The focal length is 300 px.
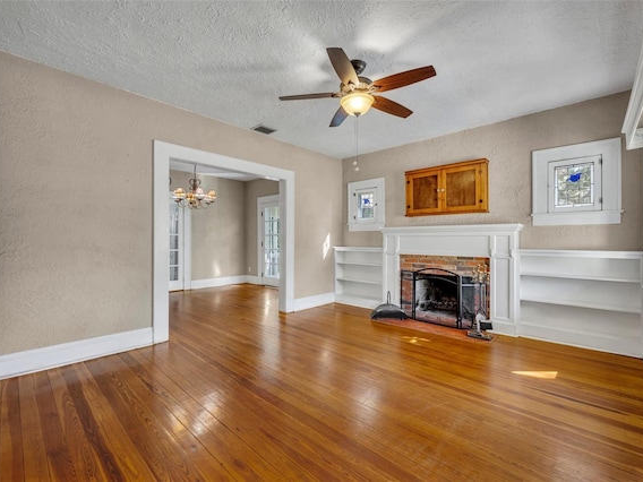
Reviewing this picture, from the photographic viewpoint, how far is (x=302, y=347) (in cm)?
328

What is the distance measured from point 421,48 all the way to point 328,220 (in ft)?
11.2

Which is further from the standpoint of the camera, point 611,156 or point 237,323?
point 237,323

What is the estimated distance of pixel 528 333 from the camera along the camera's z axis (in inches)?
141

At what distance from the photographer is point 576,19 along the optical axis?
2060 millimetres

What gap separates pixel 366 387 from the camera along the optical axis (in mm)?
2393

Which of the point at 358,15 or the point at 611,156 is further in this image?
the point at 611,156

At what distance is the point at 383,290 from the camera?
4.93 metres

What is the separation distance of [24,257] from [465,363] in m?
4.02

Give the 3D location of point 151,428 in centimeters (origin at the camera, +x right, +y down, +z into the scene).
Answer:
(-104, 114, 189)

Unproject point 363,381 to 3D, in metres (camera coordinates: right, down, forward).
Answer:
(0.35, 1.15, 2.49)

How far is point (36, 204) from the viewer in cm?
271

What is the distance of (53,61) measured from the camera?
2682mm

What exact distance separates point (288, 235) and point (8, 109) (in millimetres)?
3230

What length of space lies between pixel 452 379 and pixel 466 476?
1.10 metres

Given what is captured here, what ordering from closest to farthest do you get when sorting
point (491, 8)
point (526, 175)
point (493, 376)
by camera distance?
point (491, 8)
point (493, 376)
point (526, 175)

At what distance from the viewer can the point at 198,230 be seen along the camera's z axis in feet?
24.5

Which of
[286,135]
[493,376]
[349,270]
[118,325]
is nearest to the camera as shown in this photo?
[493,376]

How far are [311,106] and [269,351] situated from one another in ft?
8.92

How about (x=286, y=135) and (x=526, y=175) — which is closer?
(x=526, y=175)

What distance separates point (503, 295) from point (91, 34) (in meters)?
4.79

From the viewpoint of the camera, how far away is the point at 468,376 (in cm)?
258

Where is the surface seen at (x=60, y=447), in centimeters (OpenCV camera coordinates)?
(-146, 115, 173)
